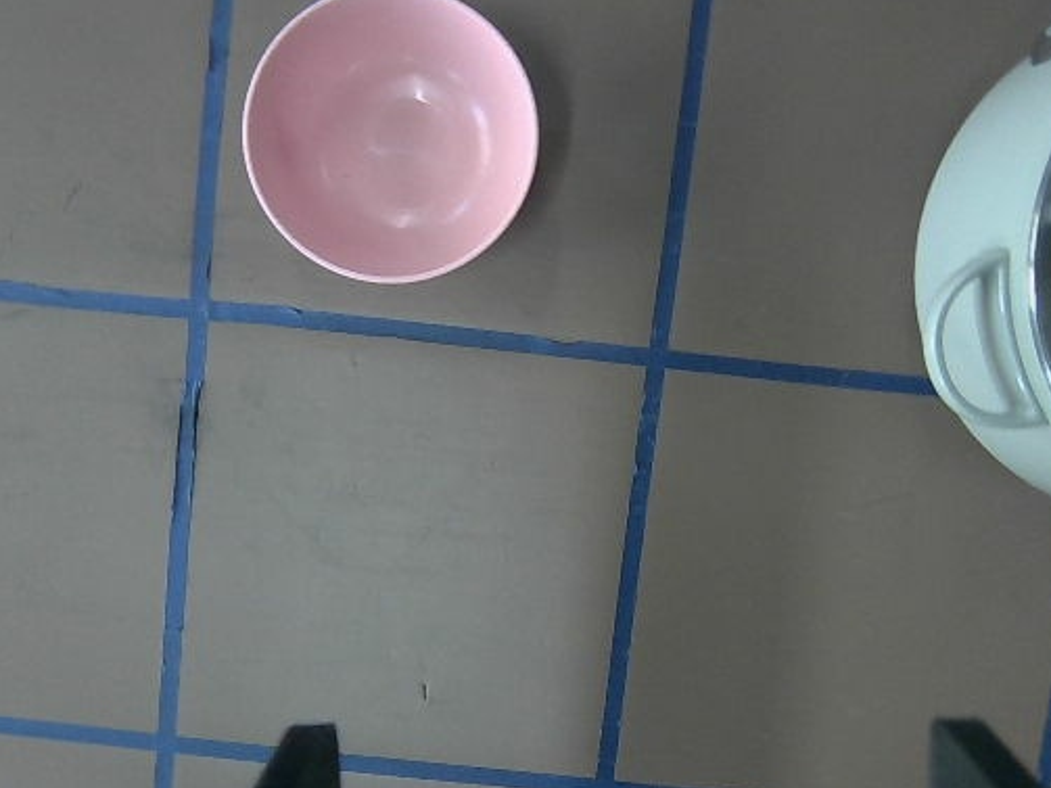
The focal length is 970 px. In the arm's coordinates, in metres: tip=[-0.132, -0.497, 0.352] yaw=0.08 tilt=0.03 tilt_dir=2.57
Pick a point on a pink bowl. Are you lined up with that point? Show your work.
Pink bowl: pixel (391, 118)
Spot straight below the gripper: (594, 449)
Error right in the image ≈ -0.101 m
Error up in the image ≈ 0.171 m
Image right, in the arm's axes = (cos(yaw), sin(yaw)) = (cos(0.08), sin(0.08)) = (0.997, 0.080)
Image up, in the arm's axes = (-sin(yaw), cos(yaw)) = (-0.080, 0.997)
Move = error right · image right + error up · image up = -0.101 · (0.997, 0.080) + 0.171 · (-0.080, 0.997) = (-0.114, 0.162) m
New position = tip + move = (-0.132, -0.497) + (-0.114, 0.162) = (-0.246, -0.335) m
Distance to move = √((-0.114)² + 0.162²) = 0.198 m
Lined up (within 0.02 m)? 0.198 ≥ 0.02, so no
